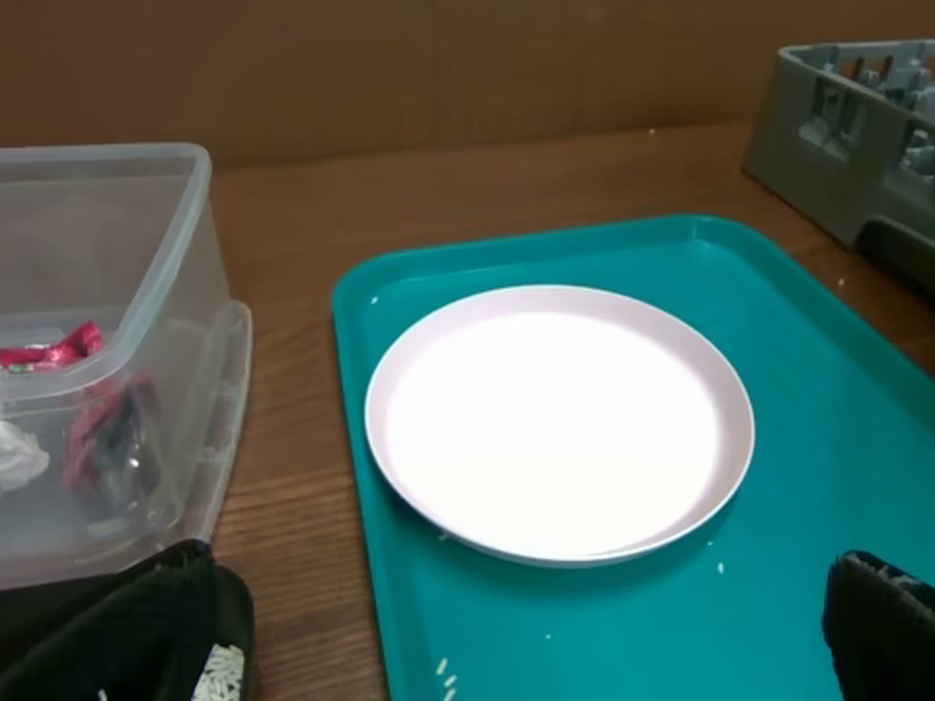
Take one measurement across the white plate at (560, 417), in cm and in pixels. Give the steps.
True span ≈ 18.2 cm
Edges: (367, 426), (752, 426)
Apparent span = 752 − 367 = 385 px
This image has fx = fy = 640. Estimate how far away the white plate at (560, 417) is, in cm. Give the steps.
Distance = focal length × true span / apparent span = 640 × 18.2 / 385 = 30.3 cm
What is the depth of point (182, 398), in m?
0.27
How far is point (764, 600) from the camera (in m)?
0.25
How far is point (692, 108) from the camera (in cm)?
66.2
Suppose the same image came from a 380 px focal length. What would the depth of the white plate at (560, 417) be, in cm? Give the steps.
Distance = focal length × true span / apparent span = 380 × 18.2 / 385 = 18.0 cm
